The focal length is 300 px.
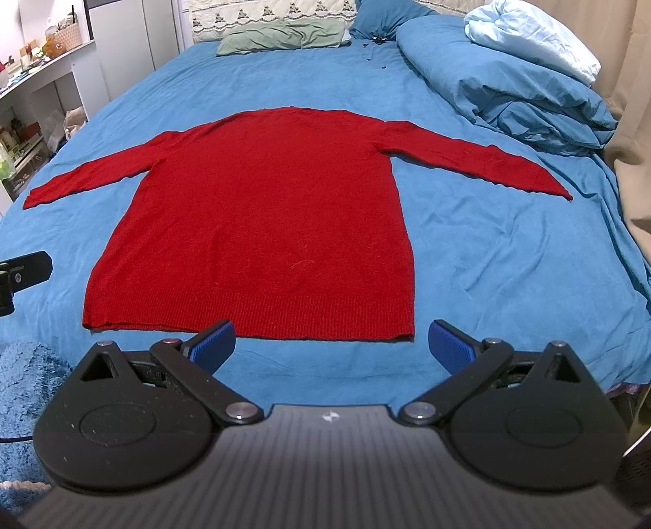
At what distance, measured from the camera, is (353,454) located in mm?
47

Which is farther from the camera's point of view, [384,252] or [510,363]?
[384,252]

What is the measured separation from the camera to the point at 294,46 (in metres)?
1.177

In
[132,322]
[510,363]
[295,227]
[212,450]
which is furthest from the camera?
[295,227]

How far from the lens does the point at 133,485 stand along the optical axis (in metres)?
0.032

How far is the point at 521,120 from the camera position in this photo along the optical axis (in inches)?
21.77

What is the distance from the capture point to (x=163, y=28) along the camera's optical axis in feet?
3.784

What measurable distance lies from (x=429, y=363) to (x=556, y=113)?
0.704 metres

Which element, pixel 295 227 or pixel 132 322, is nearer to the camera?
pixel 132 322

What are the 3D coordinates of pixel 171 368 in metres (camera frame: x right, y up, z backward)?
(-0.045, -0.030, -0.073)

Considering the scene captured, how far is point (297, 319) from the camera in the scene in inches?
11.33

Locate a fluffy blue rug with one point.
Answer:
(25,386)

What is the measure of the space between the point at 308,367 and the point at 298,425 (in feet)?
0.703

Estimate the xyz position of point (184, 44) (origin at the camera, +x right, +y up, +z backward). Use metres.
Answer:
(-0.970, 1.430, -1.443)

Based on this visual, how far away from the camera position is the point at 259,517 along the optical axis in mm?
32

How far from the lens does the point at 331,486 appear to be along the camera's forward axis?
0.130 ft

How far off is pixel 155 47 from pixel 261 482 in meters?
1.921

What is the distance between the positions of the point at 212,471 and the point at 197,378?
0.110 ft
